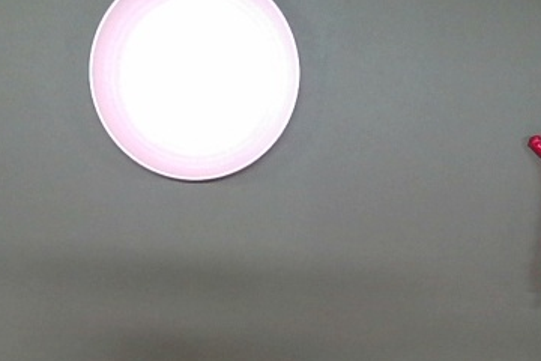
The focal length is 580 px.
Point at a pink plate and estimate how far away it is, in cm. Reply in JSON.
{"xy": [194, 63], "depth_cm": 56.0}
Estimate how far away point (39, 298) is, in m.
0.602
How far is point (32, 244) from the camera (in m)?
0.594
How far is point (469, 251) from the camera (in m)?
0.595
